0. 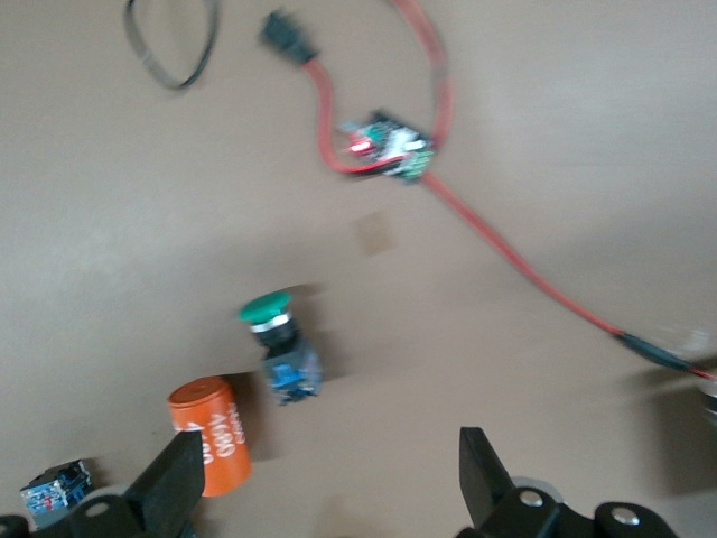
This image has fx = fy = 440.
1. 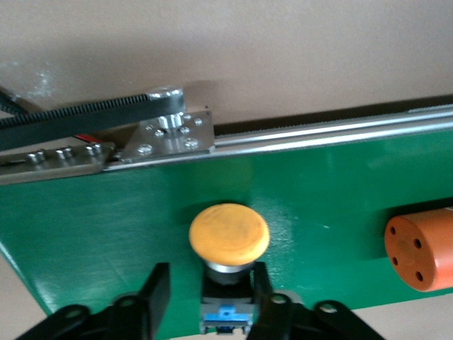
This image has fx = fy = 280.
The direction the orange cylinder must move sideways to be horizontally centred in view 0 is right.
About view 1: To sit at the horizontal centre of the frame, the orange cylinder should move left.
